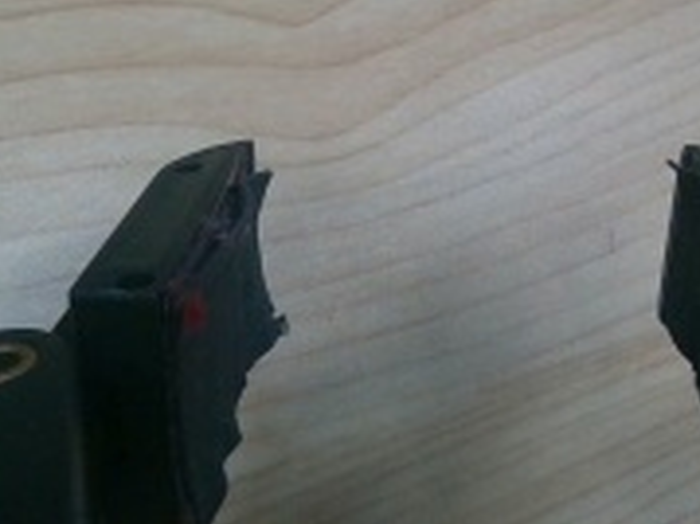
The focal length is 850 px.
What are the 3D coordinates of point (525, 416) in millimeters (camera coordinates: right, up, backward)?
(26, -22, -126)

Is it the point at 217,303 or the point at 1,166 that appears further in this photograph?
the point at 1,166

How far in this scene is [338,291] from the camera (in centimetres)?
13.1

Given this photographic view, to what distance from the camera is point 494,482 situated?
121 mm

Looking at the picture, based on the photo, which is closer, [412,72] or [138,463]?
[138,463]

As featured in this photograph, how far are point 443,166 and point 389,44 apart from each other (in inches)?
1.06

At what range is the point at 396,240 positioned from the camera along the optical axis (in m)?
0.14

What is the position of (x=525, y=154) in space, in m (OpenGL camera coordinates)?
(0.031, 0.019, -0.146)

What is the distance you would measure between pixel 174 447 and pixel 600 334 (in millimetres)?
80

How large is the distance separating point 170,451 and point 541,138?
0.10 metres

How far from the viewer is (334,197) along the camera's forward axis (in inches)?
5.43

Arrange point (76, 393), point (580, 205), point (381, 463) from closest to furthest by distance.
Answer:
point (76, 393), point (381, 463), point (580, 205)

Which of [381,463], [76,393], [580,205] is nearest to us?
[76,393]

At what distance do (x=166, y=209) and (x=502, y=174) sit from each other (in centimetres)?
7.6

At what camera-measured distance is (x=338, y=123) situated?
14.4 cm

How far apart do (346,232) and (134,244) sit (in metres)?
0.06

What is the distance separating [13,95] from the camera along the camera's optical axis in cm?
13.9

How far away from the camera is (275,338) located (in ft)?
0.41

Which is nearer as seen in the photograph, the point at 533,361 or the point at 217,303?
the point at 217,303

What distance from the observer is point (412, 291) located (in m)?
0.13

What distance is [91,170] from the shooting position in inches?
5.31

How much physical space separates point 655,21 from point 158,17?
0.10m

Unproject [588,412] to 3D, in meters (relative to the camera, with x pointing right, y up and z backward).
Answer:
(0.035, -0.022, -0.127)
